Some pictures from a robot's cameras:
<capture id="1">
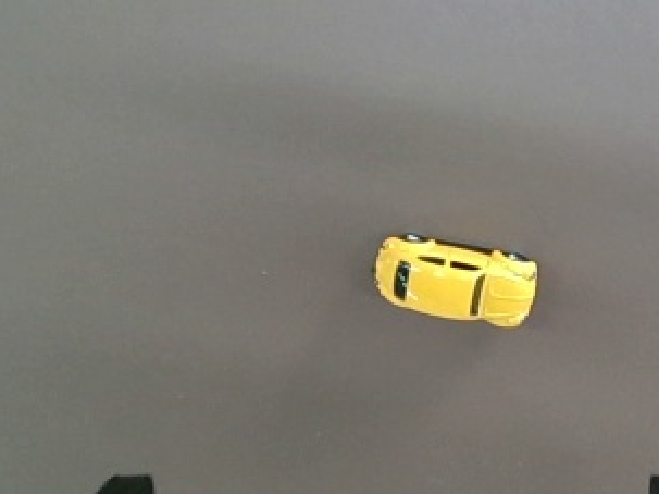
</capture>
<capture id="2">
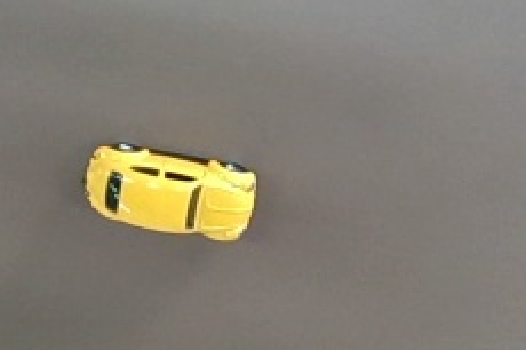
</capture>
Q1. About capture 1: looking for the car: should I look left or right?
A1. Right

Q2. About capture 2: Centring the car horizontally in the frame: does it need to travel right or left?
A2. Right

